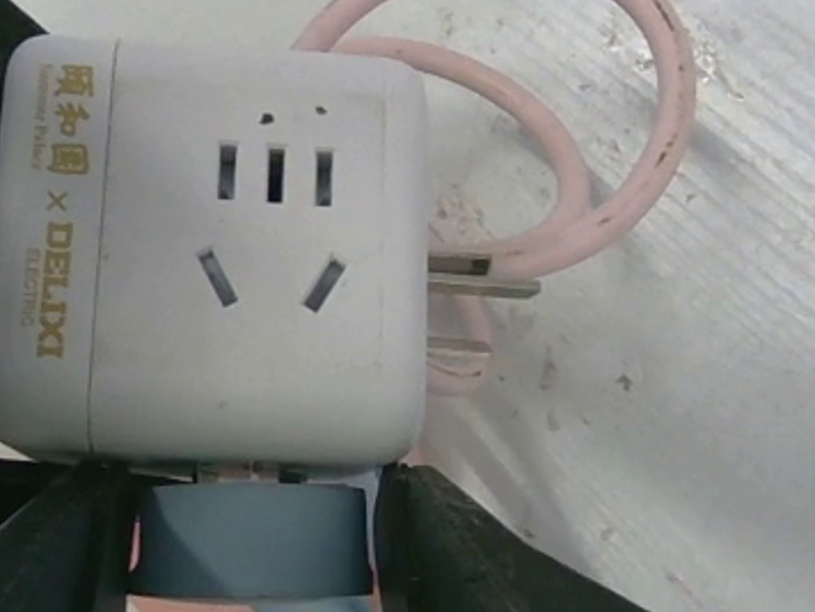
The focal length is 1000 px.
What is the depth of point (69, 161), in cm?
12.9
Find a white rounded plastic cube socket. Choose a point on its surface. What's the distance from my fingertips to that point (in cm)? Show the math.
Where the fingertips would meet: pixel (251, 476), depth ≈ 14.9 cm
White rounded plastic cube socket: pixel (202, 253), depth ≈ 12.8 cm
Forward = object depth − fingertip depth = 12.8 − 14.9 = -2.1 cm
Right of the fingertips ≈ -0.6 cm
Down from the fingertips ≈ -3.1 cm
Straight-line distance = √(forward² + right² + down²) = √((-2.1)² + (-0.6)² + (-3.1)²) = 3.8 cm
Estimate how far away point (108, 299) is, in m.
0.127
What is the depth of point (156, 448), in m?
0.128
